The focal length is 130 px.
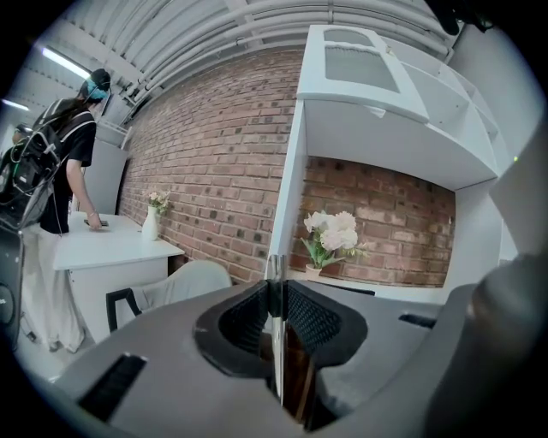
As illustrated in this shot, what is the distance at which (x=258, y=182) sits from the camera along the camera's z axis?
564 millimetres

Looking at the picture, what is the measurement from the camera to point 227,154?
61.9 cm

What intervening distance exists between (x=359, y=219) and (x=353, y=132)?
318 mm

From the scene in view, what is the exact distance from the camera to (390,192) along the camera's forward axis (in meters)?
0.422

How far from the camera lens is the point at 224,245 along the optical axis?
1.927 feet

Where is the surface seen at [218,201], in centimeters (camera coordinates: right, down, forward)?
(-28.2, -8.4, 61.1)

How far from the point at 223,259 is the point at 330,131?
660 mm

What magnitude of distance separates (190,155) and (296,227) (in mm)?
791

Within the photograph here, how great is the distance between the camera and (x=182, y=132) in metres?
0.750

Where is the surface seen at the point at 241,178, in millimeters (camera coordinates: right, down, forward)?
(-163, -189, 587)

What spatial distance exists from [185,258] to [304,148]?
0.812 m

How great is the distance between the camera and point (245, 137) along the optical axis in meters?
0.599

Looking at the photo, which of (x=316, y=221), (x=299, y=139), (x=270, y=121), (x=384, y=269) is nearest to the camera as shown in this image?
(x=299, y=139)

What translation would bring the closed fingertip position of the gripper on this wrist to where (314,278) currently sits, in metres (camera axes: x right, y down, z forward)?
(0.102, 0.116, 0.226)

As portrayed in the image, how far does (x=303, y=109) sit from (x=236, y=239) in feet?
1.766

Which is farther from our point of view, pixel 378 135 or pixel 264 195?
pixel 264 195

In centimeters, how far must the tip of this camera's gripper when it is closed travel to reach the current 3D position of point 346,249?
20.8

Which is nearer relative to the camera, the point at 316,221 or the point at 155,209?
the point at 316,221

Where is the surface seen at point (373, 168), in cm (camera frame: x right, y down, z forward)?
(40.9, -21.0, 44.4)

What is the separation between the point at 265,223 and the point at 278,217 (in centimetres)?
33.9

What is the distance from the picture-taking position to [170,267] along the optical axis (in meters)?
0.682

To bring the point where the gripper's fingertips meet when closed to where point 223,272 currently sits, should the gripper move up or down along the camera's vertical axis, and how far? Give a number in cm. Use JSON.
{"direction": "down", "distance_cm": 16.2}

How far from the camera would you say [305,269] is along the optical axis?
49.0cm

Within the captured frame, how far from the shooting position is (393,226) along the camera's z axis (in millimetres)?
414

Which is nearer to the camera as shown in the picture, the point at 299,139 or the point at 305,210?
the point at 299,139

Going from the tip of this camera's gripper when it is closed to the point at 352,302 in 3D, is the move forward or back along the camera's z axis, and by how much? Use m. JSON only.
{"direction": "back", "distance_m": 0.047}

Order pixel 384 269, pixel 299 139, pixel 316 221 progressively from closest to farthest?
pixel 299 139 → pixel 316 221 → pixel 384 269
